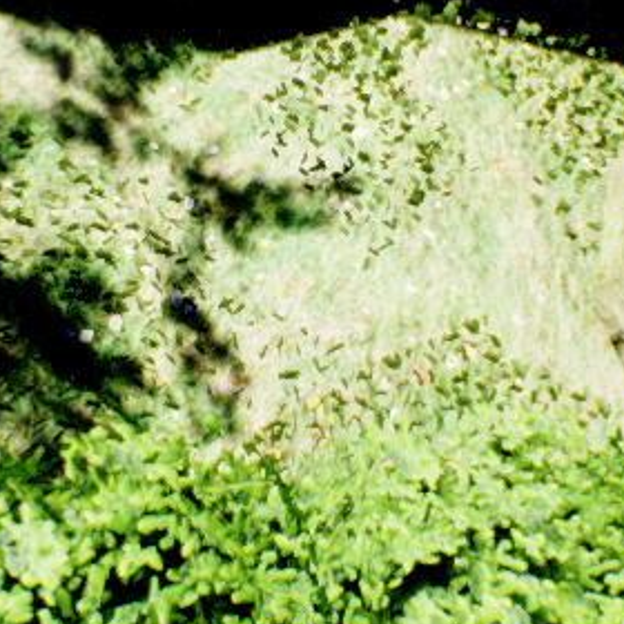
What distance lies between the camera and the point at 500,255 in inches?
194

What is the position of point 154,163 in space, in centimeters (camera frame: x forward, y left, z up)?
(442, 100, 96)

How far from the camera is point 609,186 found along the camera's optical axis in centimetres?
575

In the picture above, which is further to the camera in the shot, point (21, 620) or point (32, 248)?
point (32, 248)

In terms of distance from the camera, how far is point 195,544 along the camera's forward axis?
1972mm

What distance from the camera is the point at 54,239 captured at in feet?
13.0

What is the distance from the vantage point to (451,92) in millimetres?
5279

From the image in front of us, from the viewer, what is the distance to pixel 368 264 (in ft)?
14.5

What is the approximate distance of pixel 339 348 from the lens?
14.0 feet

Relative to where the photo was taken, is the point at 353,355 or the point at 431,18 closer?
the point at 353,355

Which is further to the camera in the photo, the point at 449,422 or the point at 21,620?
the point at 449,422

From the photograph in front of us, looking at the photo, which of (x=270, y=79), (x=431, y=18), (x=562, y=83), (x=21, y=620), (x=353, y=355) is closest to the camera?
(x=21, y=620)

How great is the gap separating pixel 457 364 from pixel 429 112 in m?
1.87

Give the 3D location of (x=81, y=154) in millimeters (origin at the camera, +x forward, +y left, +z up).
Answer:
(4205, 1399, 967)

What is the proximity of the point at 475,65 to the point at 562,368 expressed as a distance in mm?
2464

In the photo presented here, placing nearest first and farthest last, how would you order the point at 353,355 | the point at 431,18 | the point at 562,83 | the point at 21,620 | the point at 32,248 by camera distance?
the point at 21,620, the point at 32,248, the point at 353,355, the point at 431,18, the point at 562,83

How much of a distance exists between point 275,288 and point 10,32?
2.31 metres

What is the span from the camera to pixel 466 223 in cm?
488

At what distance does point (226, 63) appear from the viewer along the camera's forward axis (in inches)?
194

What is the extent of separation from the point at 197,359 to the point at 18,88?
1967 mm

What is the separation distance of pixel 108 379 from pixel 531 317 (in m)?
2.76

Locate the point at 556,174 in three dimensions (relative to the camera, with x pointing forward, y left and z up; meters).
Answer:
(5.43, -1.88, 1.08)

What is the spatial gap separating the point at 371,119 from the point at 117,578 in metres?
3.49
